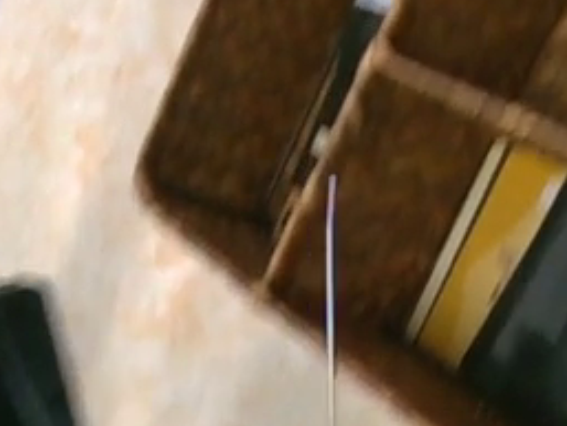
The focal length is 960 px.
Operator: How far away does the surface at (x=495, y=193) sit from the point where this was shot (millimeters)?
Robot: 370 millimeters.
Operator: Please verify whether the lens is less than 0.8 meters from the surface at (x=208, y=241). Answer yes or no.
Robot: Yes.
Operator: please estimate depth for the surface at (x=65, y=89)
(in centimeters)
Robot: 65.8 centimeters.
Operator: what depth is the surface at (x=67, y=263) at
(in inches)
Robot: 23.9 inches.
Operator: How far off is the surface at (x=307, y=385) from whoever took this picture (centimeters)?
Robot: 42.6 centimeters.
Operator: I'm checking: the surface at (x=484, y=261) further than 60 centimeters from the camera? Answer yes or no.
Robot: No.
